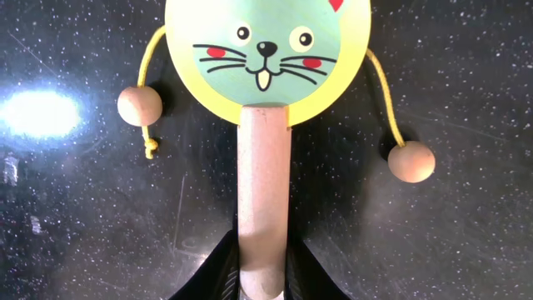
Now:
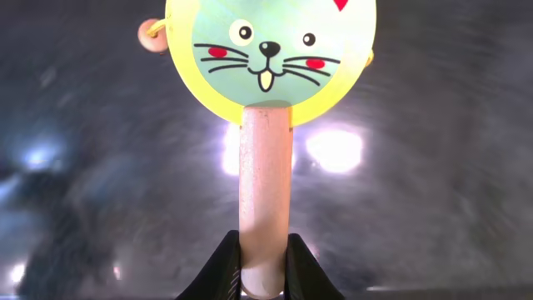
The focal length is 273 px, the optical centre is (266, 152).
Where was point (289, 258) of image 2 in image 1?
on the gripper
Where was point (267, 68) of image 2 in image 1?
moved
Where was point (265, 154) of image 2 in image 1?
moved
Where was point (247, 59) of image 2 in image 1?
moved
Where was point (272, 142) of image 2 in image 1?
moved
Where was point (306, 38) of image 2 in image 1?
moved
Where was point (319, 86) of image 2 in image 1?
moved
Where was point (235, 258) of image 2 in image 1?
on the gripper
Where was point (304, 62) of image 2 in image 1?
moved
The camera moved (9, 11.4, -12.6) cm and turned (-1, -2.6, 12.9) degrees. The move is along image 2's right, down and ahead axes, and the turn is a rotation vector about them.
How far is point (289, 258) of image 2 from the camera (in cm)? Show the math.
Same point in image 1: it moves with the camera, so can't triangulate
Depth by eye ≈ 7.8 cm
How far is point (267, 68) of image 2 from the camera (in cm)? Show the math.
Same point in image 1: it moved, so can't triangulate
Depth by eye ≈ 7.2 cm
